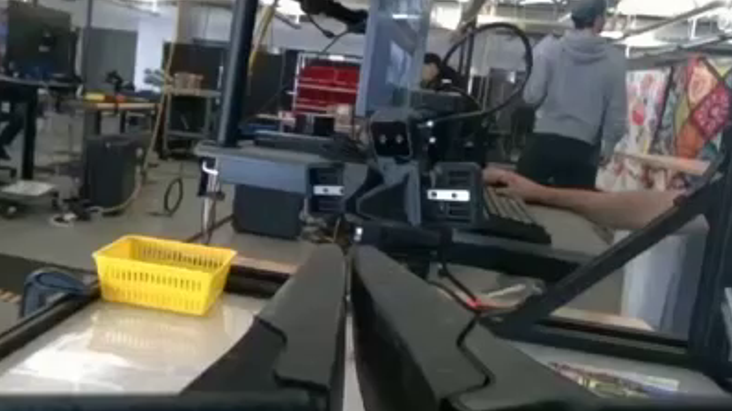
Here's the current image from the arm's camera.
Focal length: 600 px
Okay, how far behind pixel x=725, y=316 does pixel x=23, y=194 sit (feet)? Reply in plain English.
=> Relative to the camera, pixel x=23, y=194 is deeper than pixel x=725, y=316 by 10.4 ft.
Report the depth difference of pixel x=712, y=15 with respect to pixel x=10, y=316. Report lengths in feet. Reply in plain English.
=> In this image, pixel x=712, y=15 is behind pixel x=10, y=316 by roughly 6.6 ft.
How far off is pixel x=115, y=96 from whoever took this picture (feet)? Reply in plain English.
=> Looking through the camera, pixel x=115, y=96 is about 14.9 ft away.
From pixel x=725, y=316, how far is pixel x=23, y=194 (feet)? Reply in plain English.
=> distance from pixel x=725, y=316 to pixel x=23, y=194 is roughly 13.8 ft
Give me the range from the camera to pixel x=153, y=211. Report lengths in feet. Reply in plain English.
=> The image puts pixel x=153, y=211 at a depth of 13.8 ft.
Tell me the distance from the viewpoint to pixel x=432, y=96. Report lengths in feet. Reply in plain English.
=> Pixel x=432, y=96 appears at a camera distance of 2.2 ft.
